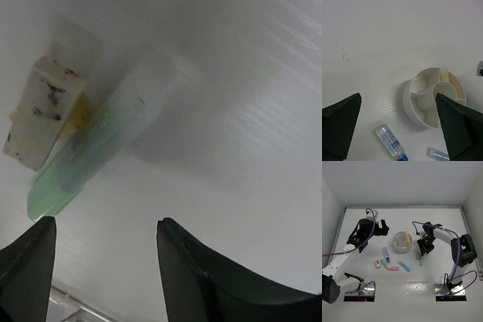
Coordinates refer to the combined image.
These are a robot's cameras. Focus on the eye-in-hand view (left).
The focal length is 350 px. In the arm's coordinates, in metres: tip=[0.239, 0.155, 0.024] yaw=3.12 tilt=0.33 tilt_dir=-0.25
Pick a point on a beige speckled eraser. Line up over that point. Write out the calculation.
Beige speckled eraser: pixel (44, 113)
Where the gripper would land: (132, 158)
Gap right in the image ≈ -0.034 m
Gap up in the image ≈ 0.036 m
Image right, in the arm's axes = (cos(yaw), sin(yaw)) = (cos(3.12), sin(3.12)) = (-1.000, 0.022)
Image up, in the arm's axes = (-sin(yaw), cos(yaw)) = (-0.022, -1.000)
Move = gap right × image right + gap up × image up = -0.034 × (-1.000, 0.022) + 0.036 × (-0.022, -1.000) = (0.033, -0.037) m
New position = tip + move = (0.239, 0.155) + (0.033, -0.037) = (0.272, 0.118) m
Length of the move = √(0.033² + (-0.037)²) = 0.050 m
Lined up before the move (within 0.02 m)? 0.050 ≥ 0.02, so no
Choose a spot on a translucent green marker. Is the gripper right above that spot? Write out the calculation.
Translucent green marker: pixel (88, 147)
Where the gripper would land: (132, 158)
Gap right in the image ≈ -0.019 m
Gap up in the image ≈ 0.013 m
Image right, in the arm's axes = (cos(yaw), sin(yaw)) = (cos(3.12), sin(3.12)) = (-1.000, 0.022)
Image up, in the arm's axes = (-sin(yaw), cos(yaw)) = (-0.022, -1.000)
Move = gap right × image right + gap up × image up = -0.019 × (-1.000, 0.022) + 0.013 × (-0.022, -1.000) = (0.019, -0.013) m
New position = tip + move = (0.239, 0.155) + (0.019, -0.013) = (0.258, 0.142) m
Length of the move = √(0.019² + (-0.013)²) = 0.023 m
Lined up (within 0.02 m)? 0.023 ≥ 0.02, so no
